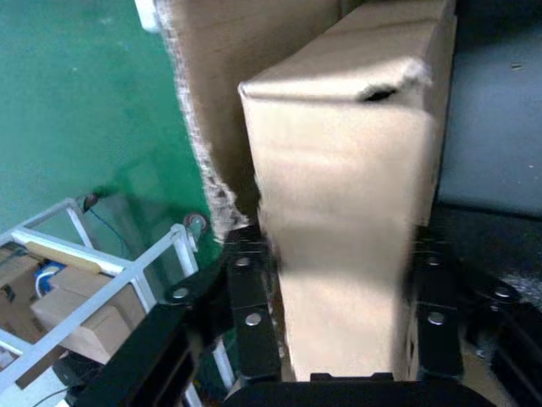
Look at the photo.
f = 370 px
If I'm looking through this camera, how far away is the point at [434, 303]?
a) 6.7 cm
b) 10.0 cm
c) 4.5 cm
b)
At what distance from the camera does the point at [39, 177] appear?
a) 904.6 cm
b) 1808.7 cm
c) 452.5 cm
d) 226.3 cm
d)
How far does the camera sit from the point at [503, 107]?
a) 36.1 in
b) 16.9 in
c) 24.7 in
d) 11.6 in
d)
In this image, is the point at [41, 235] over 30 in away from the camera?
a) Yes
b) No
a)
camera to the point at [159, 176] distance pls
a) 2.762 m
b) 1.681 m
b)
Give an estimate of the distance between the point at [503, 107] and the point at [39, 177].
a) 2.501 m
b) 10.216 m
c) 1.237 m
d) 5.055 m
a)
